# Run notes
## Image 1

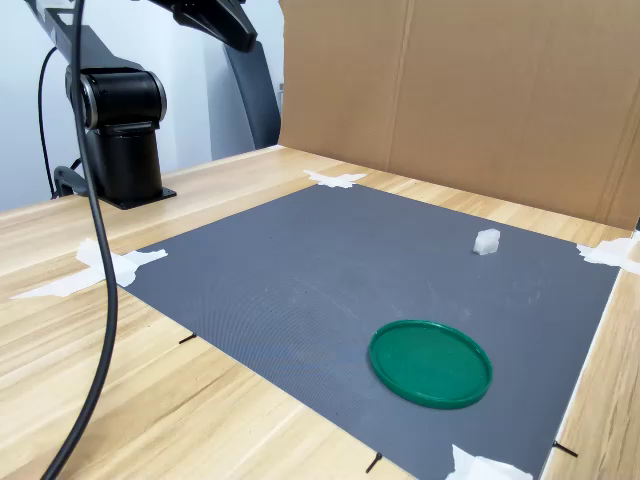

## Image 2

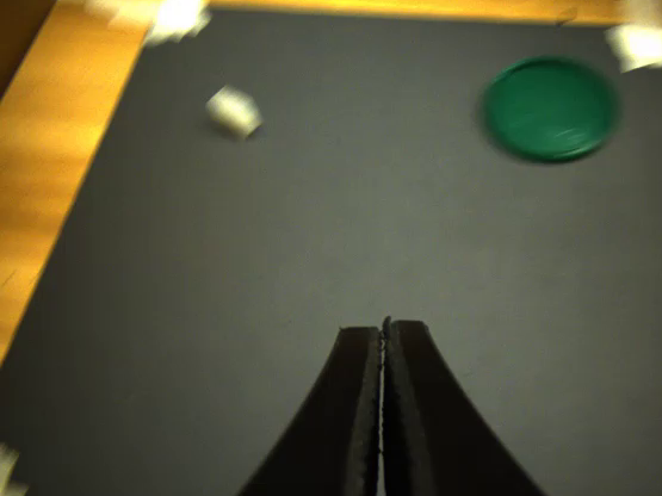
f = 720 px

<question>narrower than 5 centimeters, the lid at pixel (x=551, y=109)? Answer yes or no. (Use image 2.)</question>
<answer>no</answer>
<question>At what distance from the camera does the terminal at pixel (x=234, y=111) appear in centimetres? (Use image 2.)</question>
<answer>around 48.2 centimeters</answer>
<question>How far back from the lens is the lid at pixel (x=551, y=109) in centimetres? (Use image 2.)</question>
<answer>around 46.6 centimeters</answer>
